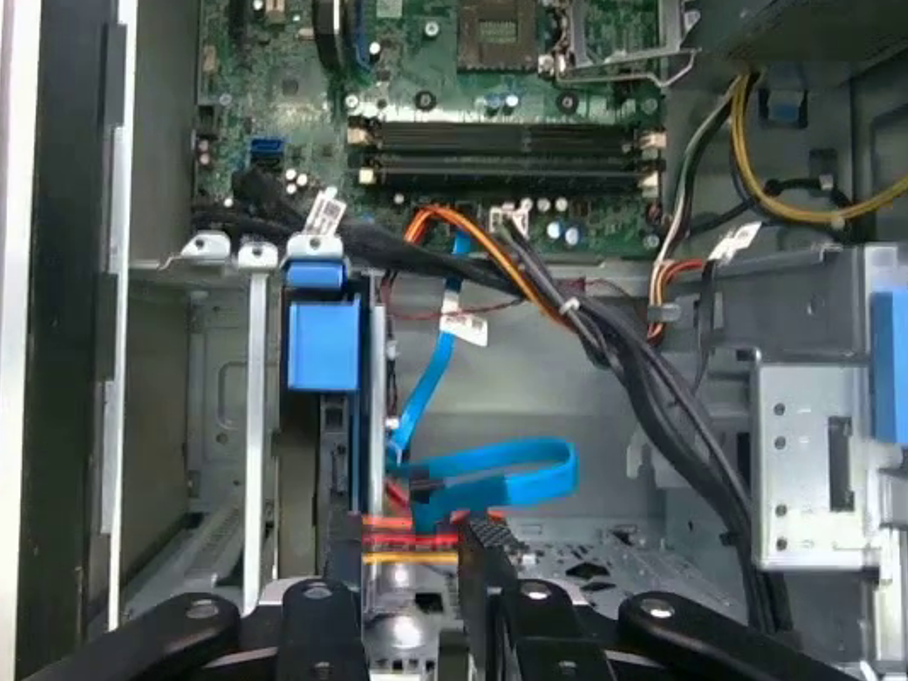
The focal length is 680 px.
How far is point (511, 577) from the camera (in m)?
0.120
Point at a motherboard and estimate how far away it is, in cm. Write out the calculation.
Position in the image: (426, 36)
Edge pixels: (201, 45), (671, 65)
Span in the image = √((671 - 201)² + (65 - 45)²) = 470 px
True span ≈ 24.2 cm
Distance from the camera = focal length · true span / span in the image = 680 · 24.2 / 470 = 35.0 cm
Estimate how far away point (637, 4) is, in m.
0.356
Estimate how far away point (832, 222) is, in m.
0.304
